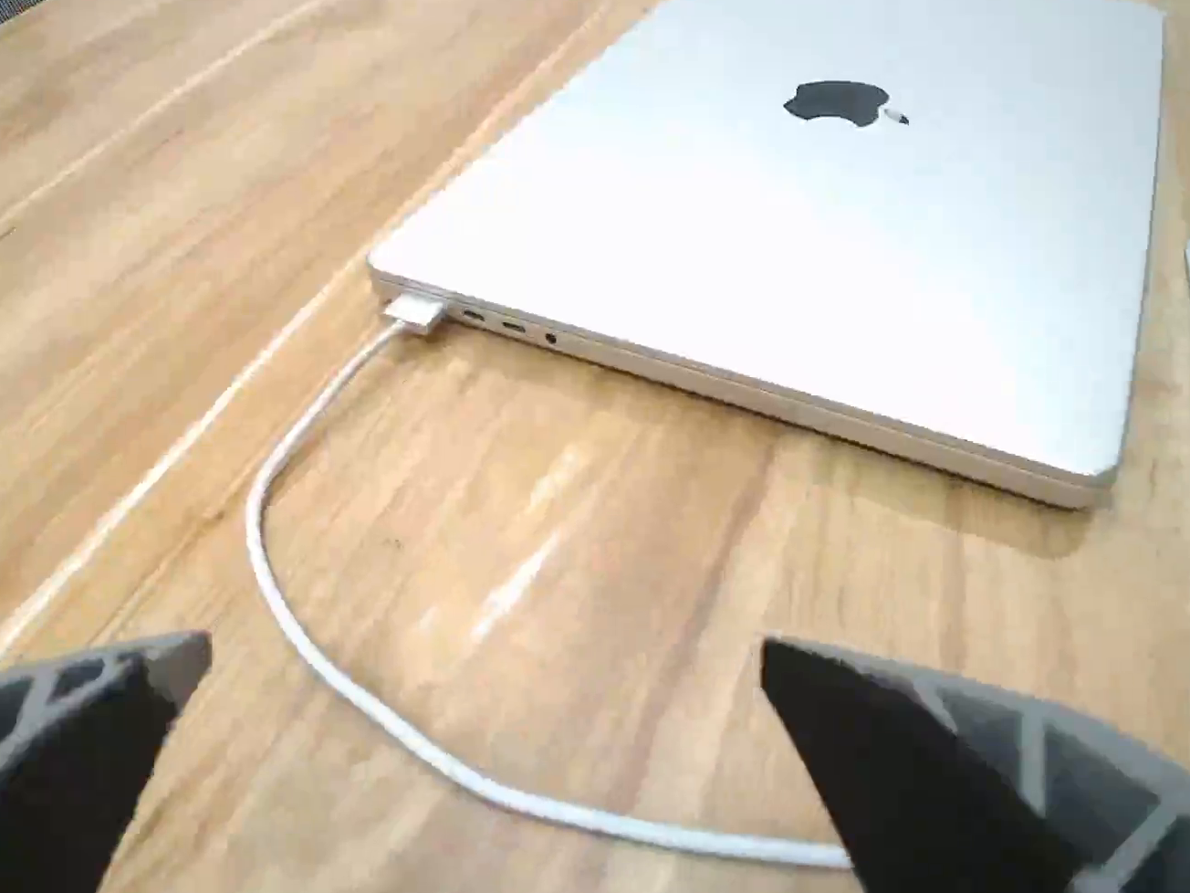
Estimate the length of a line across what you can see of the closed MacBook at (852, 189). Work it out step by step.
Physical span ≈ 21.9 cm
Opposite edges: (539, 106), (1147, 268)
Span in pixels = √((1147 − 539)² + (268 − 106)²) = 629 px
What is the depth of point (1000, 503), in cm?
20.4
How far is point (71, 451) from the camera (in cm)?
27.2
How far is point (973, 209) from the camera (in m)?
0.262
